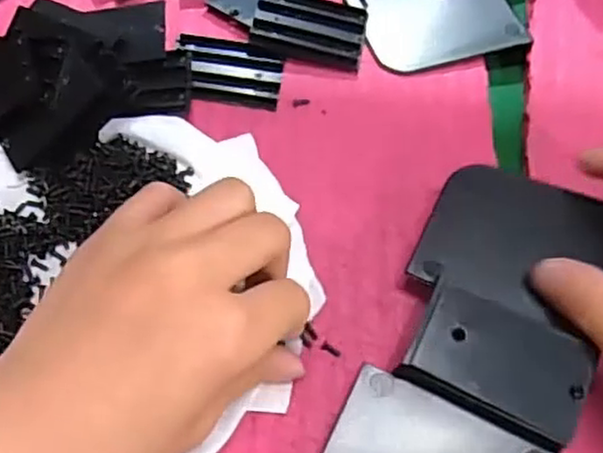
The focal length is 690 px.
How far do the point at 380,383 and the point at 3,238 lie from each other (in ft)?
0.533

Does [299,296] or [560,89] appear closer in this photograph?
[299,296]

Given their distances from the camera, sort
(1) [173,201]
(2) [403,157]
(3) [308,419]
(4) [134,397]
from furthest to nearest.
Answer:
(2) [403,157] → (3) [308,419] → (1) [173,201] → (4) [134,397]

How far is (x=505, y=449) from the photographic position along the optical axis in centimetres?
25.9

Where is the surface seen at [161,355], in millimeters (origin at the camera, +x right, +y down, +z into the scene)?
(-42, 39, 204)

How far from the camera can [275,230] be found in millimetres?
248

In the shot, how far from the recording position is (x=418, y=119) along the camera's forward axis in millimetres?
340

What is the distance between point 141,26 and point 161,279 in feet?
0.550

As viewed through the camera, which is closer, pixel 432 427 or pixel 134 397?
pixel 134 397

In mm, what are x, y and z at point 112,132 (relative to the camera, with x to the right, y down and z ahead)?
(-86, -43, 302)

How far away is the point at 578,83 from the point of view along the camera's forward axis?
1.176ft

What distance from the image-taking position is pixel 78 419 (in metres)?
0.199

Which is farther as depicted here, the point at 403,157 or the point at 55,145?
the point at 403,157

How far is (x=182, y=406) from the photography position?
8.24 inches

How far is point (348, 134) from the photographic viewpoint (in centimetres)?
33.2

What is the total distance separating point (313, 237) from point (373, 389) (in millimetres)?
71

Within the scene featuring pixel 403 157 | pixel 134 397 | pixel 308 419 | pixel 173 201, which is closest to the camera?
pixel 134 397

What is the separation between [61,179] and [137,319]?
11.2cm

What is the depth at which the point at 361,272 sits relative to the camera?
30.5 centimetres

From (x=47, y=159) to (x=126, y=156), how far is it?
1.39 inches

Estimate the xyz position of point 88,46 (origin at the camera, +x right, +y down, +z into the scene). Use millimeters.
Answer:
(-95, -81, 298)

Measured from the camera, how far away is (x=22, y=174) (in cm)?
29.5
